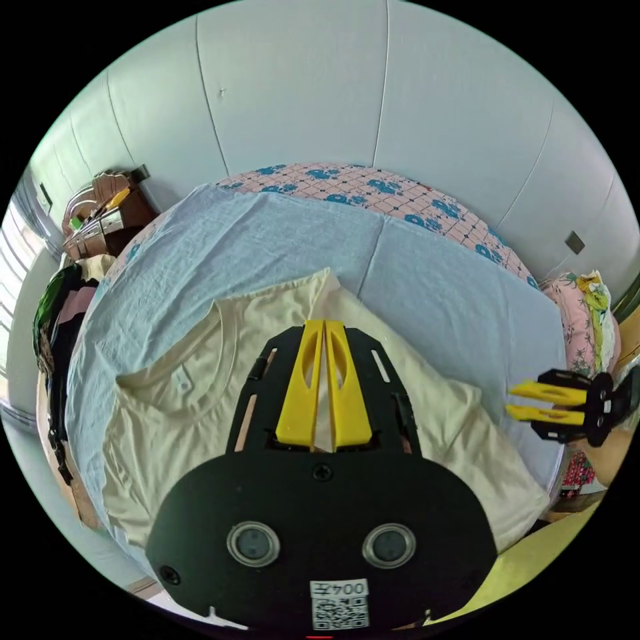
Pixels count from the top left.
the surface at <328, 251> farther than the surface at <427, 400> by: 0.12 m.
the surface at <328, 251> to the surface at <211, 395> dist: 0.33 m.
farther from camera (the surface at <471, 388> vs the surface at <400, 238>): The surface at <400, 238>.
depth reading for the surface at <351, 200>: 0.44 m.
